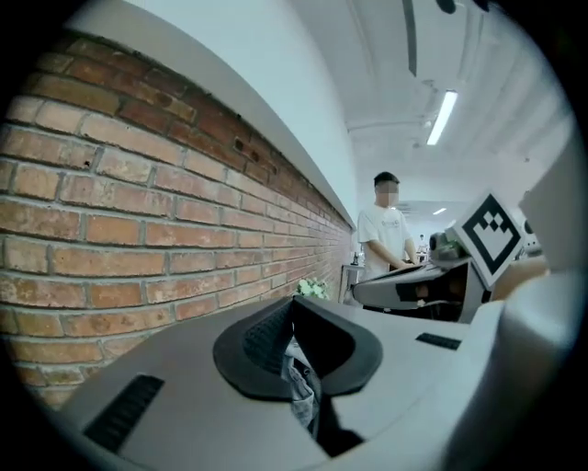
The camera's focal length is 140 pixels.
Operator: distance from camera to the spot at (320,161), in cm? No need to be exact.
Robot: 60 centimeters
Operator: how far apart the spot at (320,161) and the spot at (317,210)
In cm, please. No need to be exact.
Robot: 41 centimeters
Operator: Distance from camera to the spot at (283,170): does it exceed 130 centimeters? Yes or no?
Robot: no
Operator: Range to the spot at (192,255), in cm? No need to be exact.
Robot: 28 centimeters
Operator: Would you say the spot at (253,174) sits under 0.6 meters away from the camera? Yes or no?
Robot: yes
